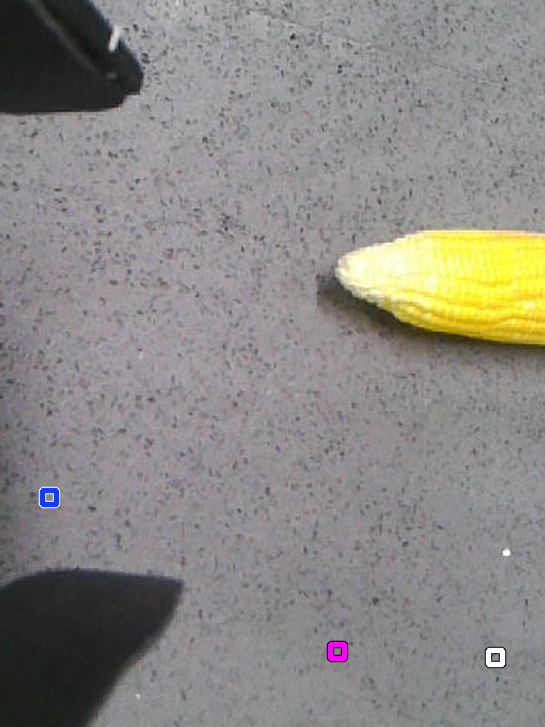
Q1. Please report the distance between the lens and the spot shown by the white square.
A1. 14.3 in.

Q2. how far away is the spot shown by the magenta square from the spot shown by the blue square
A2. 5.4 in.

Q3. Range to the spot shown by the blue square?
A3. 10.1 in.

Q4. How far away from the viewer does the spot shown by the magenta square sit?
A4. 12.5 in.

